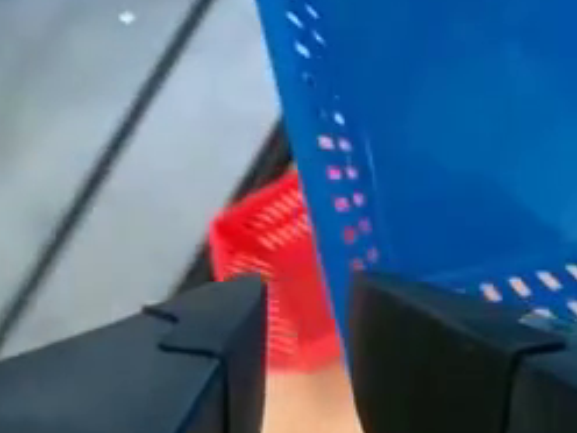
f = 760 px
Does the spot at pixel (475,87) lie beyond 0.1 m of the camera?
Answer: Yep
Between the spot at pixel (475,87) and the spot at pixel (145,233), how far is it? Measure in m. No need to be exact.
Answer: The distance is about 1.60 m.
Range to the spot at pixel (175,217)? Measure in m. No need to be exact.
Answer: That's 1.73 m.
